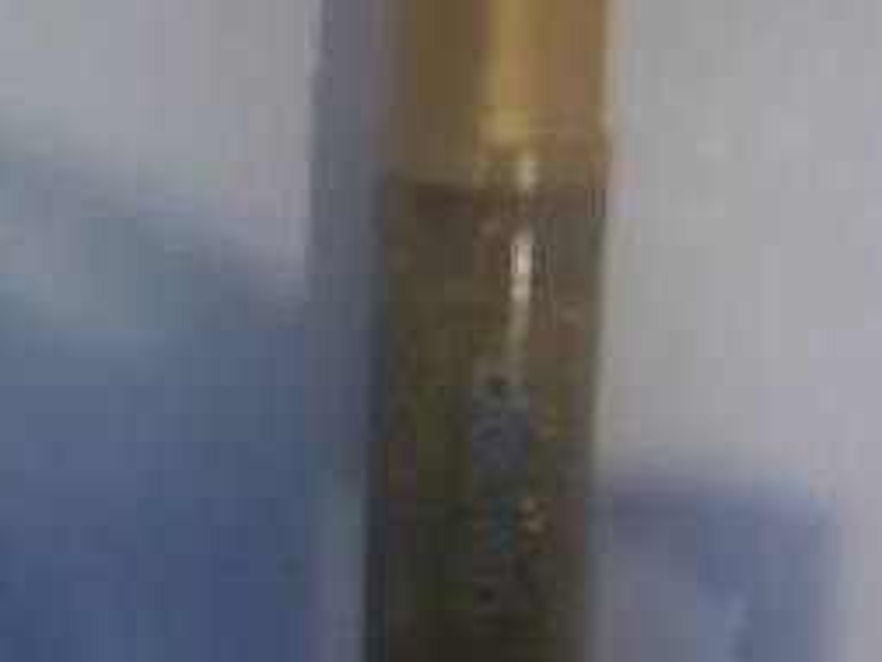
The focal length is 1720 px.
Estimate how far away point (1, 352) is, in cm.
10.5
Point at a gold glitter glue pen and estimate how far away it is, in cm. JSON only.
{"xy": [495, 155], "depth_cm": 9.4}
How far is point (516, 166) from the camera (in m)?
0.09
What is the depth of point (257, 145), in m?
0.10
